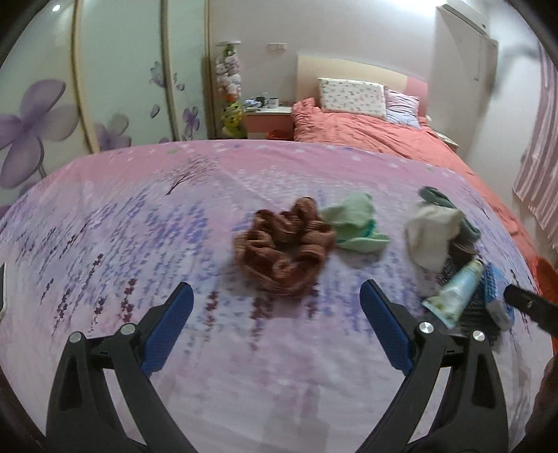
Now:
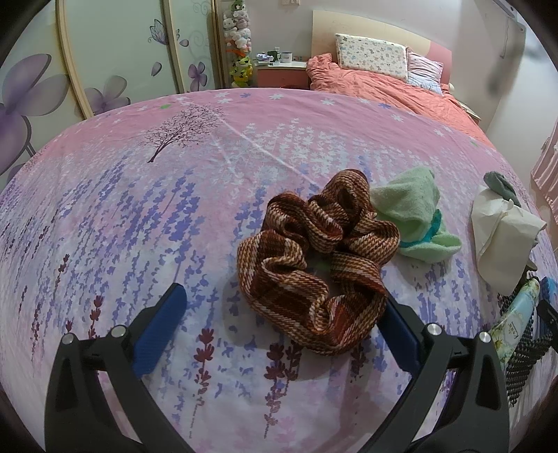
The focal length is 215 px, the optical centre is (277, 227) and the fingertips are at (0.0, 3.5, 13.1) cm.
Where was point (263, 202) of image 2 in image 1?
[249, 220]
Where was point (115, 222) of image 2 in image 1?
[144, 233]
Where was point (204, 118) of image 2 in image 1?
[206, 164]
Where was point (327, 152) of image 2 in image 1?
[294, 189]
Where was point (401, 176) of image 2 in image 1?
[343, 200]
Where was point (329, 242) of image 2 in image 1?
[288, 234]
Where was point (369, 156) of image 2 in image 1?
[325, 189]
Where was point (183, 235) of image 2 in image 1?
[198, 239]
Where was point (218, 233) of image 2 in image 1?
[221, 238]
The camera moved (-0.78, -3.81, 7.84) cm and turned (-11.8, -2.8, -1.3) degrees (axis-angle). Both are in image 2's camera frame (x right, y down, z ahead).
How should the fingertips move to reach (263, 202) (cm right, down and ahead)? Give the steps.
Match in image 1: (249, 220)
Lens distortion: small
Without the rotation = (249, 220) rotated by (11.8, 2.8, 1.3) degrees = (260, 174)
Shift in y = 174 − 202 = -28 px
Pixels from centre = 174 − 227 = -53 px
Depth = (focal length × move down − pixels from centre × move ahead) ÷ shift = (215 × (-3.81) − (-53) × 7.84) ÷ (-28) = (-819.15 − (-415.52)) ÷ (-28) = -403.63 ÷ (-28) = 14.4 cm
Right of the camera = (x − centre x) × depth ÷ focal length = (263 − 277) × 14.4 ÷ 215 = -0.9 cm
Down from the camera = (y − centre y) × depth ÷ focal length = (202 − 227) × 14.4 ÷ 215 = -1.7 cm
Offset = (right, down, depth) − fingertips = (-0.9, -1.7, 14.4) − (0.0, 3.5, 13.1) = (-0.9, -5.2, 1.3) cm
Is that point where the fingertips would close? no
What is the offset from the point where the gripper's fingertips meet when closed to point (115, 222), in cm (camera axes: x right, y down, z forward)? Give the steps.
Match in image 1: (144, 233)
Lens distortion: too large to triangulate
Depth ≈ 14.2 cm
Right of the camera ≈ -13.6 cm
Down from the camera ≈ -0.4 cm
Offset = (right, down, depth) − fingertips = (-13.6, -0.4, 14.2) − (0.0, 3.5, 13.1) = (-13.6, -3.9, 1.1) cm
Is that point where the fingertips would close? no
